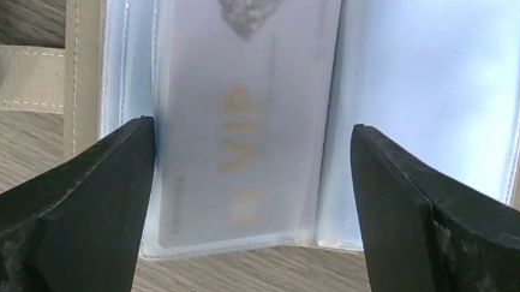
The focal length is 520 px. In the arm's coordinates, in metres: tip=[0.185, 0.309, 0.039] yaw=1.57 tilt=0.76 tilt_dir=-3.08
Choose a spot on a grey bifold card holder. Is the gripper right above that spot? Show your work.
Grey bifold card holder: at (272, 40)
Going straight down, the gripper lands at: (249, 131)
Gap right in the picture ≈ 0.006 m
Gap up in the picture ≈ 0.027 m
Picture right, in the arm's axes = (cos(yaw), sin(yaw)) = (cos(1.57), sin(1.57)) = (0.001, 1.000)
Picture up, in the arm's axes = (-sin(yaw), cos(yaw)) = (-1.000, 0.001)
Move = gap right × picture right + gap up × picture up = 0.006 × (0.001, 1.000) + 0.027 × (-1.000, 0.001) = (-0.027, 0.006) m
New position = tip + move = (0.185, 0.309) + (-0.027, 0.006) = (0.158, 0.315) m
Distance to move = √((-0.027)² + 0.006²) = 0.028 m
Lined up (within 0.02 m)? 0.028 ≥ 0.02, so no
